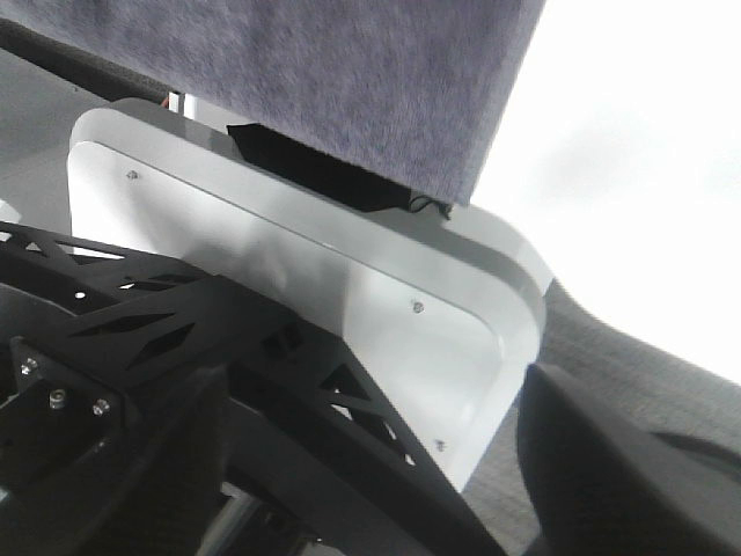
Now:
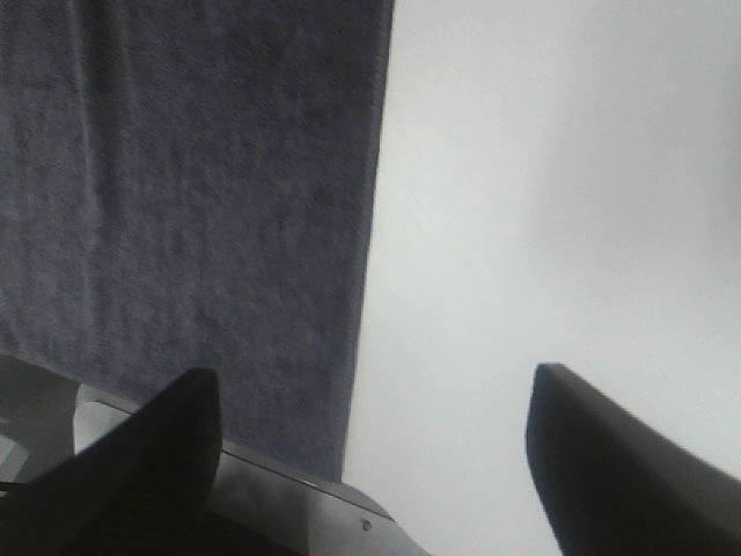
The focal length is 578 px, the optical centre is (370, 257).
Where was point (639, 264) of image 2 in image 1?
out of view
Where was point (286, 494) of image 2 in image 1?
[324, 266]
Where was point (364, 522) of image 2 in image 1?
[416, 303]
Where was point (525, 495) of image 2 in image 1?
out of view
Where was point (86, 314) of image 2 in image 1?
out of view
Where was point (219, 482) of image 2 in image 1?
[244, 250]
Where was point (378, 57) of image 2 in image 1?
out of view
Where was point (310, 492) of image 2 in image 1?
[354, 266]
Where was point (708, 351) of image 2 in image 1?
out of view
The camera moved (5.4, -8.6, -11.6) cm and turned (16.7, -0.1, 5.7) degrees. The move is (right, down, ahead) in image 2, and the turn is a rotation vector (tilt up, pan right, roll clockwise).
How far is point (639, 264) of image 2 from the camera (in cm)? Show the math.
Same point in image 1: out of view, so can't triangulate
Estimated depth: about 25.2 cm
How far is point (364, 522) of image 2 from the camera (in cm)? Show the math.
Same point in image 1: (416, 303)
Lens distortion: small
With the camera's turn undone = (416, 303) rotated by (-16.7, 0.1, -5.7) degrees = (434, 476)
Parallax in x = 434 - 364 = 70 px
Pixels from centre = 434 - 370 = 64 px
Depth = (focal length * move right - pixels from centre * move ahead) / parallax = (578 * 5.4 - 64 * (-11.6)) / 70 = (3121.2 - (-742.4)) / 70 = 3863.6 / 70 = 55.2 cm
